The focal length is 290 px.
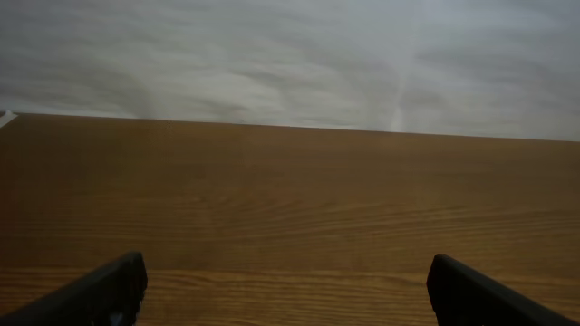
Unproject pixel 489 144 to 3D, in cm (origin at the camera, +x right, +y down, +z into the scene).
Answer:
(44.2, -4.2, 62.5)

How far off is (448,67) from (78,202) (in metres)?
0.65

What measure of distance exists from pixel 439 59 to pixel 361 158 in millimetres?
246

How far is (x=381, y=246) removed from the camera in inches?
13.54

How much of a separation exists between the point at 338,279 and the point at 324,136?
0.35 m

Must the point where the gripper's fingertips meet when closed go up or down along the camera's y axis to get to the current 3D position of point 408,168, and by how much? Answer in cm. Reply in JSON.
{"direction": "up", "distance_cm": 2.7}

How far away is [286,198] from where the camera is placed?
41.5 centimetres

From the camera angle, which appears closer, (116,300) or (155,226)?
(116,300)

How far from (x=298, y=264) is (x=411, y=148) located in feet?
1.27

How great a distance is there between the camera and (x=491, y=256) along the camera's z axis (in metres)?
0.34

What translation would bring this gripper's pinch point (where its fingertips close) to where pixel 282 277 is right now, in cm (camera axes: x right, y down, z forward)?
(-0.2, 8.0, 20.2)

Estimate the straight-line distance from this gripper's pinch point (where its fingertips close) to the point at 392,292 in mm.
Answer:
240

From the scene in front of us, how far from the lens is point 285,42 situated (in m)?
0.53

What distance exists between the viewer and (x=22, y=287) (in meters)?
0.27

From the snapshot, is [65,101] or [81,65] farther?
[65,101]

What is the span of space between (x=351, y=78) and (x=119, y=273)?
1.819ft

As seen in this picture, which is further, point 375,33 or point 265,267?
point 375,33

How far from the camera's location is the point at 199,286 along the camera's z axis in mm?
284

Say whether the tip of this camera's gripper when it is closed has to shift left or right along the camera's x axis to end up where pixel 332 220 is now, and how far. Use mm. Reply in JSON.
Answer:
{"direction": "right", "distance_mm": 62}

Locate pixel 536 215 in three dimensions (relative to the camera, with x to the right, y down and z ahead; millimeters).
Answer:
(362, 74, 417)

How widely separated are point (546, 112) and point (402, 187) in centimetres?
44.1

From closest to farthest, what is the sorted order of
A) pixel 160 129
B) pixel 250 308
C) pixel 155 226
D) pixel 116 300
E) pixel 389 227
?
pixel 116 300 < pixel 250 308 < pixel 155 226 < pixel 389 227 < pixel 160 129

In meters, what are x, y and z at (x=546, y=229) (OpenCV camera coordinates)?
(0.353, 0.088, 0.390)

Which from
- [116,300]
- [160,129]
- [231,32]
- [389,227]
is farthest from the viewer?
[160,129]

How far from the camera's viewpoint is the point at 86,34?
1.669 ft

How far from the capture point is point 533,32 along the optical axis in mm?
527

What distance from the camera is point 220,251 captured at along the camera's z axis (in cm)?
32.3
